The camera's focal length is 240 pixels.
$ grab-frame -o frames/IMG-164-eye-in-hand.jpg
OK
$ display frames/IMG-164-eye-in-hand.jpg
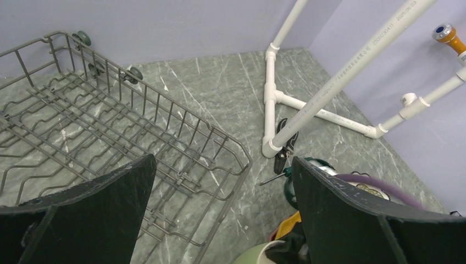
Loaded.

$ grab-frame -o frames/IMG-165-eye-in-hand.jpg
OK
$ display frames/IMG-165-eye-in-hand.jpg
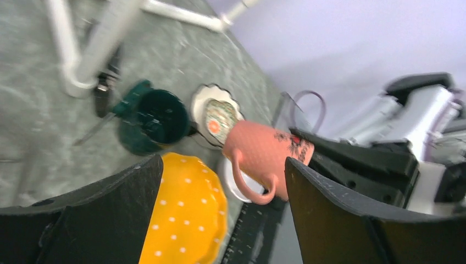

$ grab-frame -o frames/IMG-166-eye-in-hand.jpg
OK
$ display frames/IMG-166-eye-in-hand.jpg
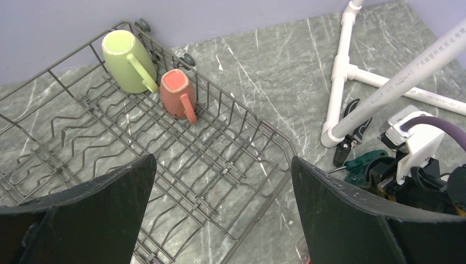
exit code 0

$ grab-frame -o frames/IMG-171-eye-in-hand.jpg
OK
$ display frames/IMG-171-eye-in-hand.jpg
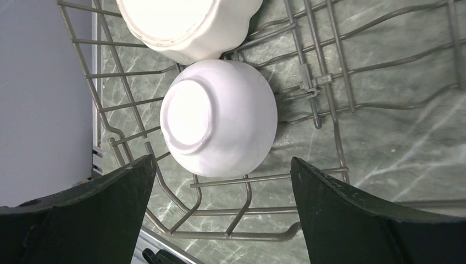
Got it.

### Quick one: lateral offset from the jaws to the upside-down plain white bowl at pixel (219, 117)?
left: 3 mm

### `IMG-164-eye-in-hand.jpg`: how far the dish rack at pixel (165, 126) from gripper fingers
382 mm

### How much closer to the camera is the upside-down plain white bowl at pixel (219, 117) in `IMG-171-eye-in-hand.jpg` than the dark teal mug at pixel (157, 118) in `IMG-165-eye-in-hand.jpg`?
242 mm

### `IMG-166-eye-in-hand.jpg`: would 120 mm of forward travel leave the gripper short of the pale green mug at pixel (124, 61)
yes

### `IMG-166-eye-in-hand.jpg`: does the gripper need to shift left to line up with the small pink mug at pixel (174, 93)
yes

